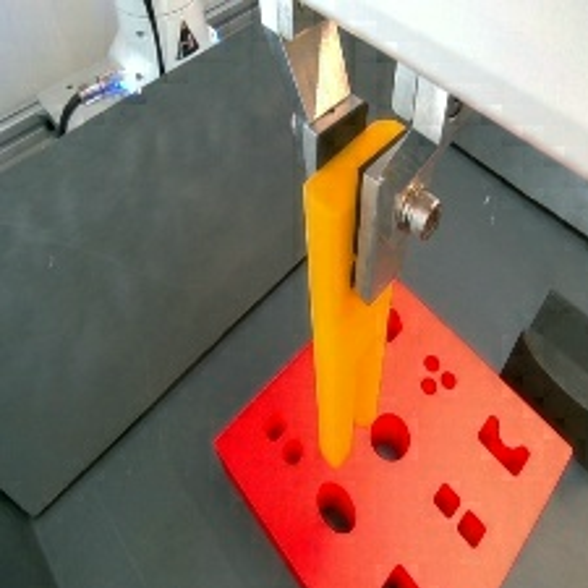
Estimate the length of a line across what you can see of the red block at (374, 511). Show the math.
Actual size: about 23.0 cm
Edges: (302, 584), (503, 383)
Size in pixels = sqrt((503 - 302)^2 + (584 - 383)^2) = 284 px
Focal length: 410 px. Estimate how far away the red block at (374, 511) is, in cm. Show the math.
Distance from the camera = focal length * actual size / size in pixels = 410 * 23.0 / 284 = 33.2 cm
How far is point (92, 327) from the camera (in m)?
0.40
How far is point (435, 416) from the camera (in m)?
0.38
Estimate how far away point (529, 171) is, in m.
0.57
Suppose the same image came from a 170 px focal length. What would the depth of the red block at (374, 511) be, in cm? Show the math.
Distance from the camera = focal length * actual size / size in pixels = 170 * 23.0 / 284 = 13.8 cm
